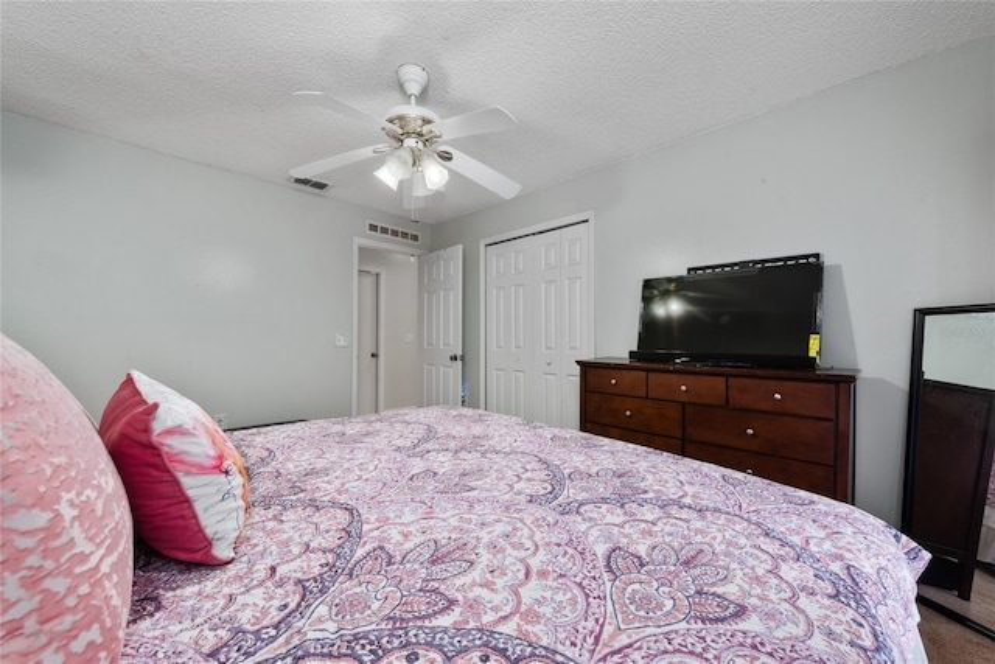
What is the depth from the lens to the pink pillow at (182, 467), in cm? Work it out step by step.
Edges: (138, 371), (211, 565)
Actual size parallel to the image plane ≈ 40.7 cm
Size in pixels = √((211 - 138)² + (565 - 371)²) = 207 px
Focal length ≈ 400 px
Distance from the camera = focal length · actual size / size in pixels = 400 · 40.7 / 207 = 78.6 cm
